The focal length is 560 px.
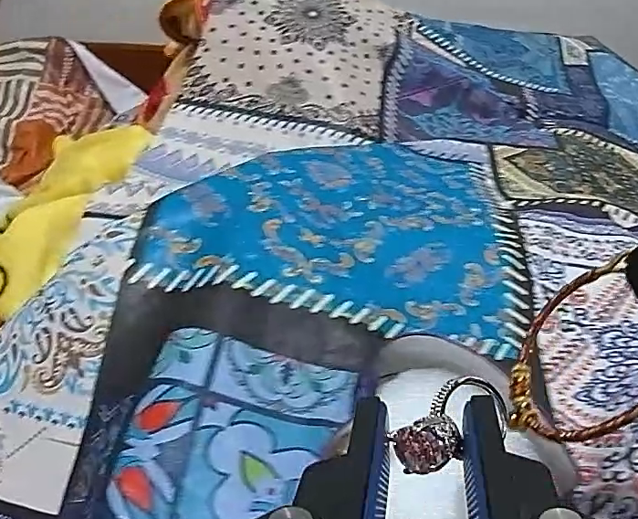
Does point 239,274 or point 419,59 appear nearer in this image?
point 239,274

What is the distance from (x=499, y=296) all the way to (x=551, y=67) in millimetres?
633

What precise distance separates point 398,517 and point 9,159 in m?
0.783

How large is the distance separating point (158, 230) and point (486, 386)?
0.619 feet

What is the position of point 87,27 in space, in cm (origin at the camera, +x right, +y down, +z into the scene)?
(-69.1, -65.1, 142.2)

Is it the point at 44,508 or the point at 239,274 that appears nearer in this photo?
the point at 44,508

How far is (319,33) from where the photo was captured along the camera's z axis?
1.972 ft

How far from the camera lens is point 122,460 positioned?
20.9 cm

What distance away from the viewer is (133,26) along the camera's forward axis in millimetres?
1433

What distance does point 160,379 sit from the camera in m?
0.237

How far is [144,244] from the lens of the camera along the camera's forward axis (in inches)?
11.58

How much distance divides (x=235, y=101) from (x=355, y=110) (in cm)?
12.8

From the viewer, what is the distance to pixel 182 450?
0.216 meters

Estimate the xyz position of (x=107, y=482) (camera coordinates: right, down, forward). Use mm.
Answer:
(-89, 88, 204)

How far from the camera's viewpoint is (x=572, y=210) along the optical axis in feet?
1.278

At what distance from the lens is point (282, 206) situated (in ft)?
1.068

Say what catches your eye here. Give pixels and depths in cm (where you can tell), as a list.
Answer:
- red stone (424, 445): 12.2 cm
- blue patchwork bedspread (336, 224): 33.8 cm
- bangle (596, 365)
- round white dish (454, 498)
